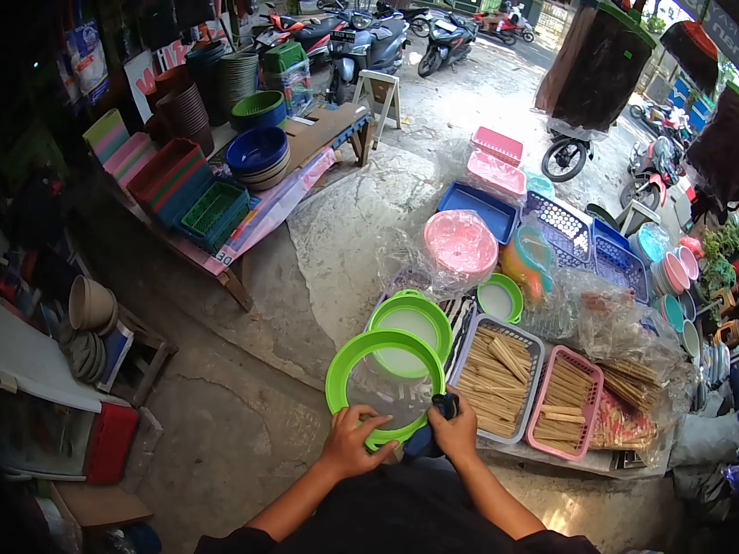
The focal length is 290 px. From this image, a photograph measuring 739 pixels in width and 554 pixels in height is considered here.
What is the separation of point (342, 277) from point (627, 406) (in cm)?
158.9

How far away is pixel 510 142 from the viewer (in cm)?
137.3

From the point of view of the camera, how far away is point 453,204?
1.269 m

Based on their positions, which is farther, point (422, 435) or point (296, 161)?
point (296, 161)

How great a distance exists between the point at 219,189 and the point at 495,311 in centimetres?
139.9

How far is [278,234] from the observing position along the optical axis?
1.668 metres

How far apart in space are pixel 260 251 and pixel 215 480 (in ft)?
4.343

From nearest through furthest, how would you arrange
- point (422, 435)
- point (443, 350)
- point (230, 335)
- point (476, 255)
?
point (422, 435) < point (443, 350) < point (476, 255) < point (230, 335)

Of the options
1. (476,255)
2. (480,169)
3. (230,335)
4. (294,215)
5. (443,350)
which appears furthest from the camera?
(294,215)

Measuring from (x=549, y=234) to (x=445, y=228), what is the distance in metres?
0.807

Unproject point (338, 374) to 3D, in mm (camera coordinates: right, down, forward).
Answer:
(-61, 188, 528)

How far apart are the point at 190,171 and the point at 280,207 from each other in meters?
0.511

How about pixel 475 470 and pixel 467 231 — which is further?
pixel 467 231

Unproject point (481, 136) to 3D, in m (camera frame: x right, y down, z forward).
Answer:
(0.621, -0.802, 1.386)

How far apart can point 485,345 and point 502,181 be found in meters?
0.784

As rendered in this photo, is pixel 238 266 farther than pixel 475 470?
Yes

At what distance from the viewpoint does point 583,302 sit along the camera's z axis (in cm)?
87.9

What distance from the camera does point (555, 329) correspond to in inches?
36.98

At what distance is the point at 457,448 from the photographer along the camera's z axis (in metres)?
0.370

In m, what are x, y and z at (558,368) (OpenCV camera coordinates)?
(0.735, 0.363, 0.894)

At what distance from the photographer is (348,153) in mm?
2094

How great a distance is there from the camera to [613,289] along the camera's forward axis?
79.4 cm

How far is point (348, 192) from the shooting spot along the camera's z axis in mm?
1908
